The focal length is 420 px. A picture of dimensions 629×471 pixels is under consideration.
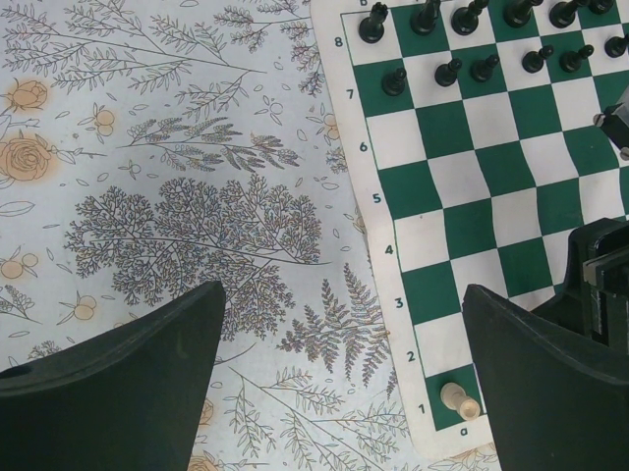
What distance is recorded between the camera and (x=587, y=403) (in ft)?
0.234

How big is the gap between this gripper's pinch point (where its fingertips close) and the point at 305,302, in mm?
134

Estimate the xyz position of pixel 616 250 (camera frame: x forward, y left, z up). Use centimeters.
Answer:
(16.8, -12.9, -0.6)

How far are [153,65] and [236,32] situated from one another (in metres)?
0.057

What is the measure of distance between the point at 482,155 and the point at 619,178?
0.114 meters

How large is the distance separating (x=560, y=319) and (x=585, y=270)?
7.4 centimetres

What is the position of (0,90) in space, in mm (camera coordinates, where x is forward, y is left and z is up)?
(273, 189, 88)

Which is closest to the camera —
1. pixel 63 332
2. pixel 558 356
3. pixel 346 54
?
pixel 558 356

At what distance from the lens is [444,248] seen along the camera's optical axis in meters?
0.288

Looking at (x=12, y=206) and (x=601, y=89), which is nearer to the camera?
(x=12, y=206)

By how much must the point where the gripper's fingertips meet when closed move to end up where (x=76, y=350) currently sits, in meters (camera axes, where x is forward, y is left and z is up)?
(-0.059, 0.060, -0.003)

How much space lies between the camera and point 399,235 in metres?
0.285

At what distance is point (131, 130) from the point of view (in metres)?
0.277

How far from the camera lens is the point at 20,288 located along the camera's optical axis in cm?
26.6

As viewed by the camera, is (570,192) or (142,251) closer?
(142,251)

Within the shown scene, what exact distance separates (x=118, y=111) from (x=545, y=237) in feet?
0.997

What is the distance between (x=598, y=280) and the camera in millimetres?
163

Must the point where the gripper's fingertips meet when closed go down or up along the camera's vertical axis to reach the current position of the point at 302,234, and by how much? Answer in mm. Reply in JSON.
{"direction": "up", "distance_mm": 21}

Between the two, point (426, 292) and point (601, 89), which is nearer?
point (426, 292)

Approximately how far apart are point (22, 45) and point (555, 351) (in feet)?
1.083

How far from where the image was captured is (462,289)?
287 millimetres

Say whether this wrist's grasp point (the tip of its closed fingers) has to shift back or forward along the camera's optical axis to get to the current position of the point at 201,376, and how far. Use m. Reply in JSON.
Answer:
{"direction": "back", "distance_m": 0.021}

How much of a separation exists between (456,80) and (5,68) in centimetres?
29.0

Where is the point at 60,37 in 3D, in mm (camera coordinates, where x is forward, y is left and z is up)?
(277, 158, 123)

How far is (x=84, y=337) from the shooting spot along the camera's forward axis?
268 millimetres

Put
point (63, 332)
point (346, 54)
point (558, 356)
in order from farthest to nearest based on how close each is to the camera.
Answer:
1. point (346, 54)
2. point (63, 332)
3. point (558, 356)

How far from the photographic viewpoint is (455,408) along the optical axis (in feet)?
0.903
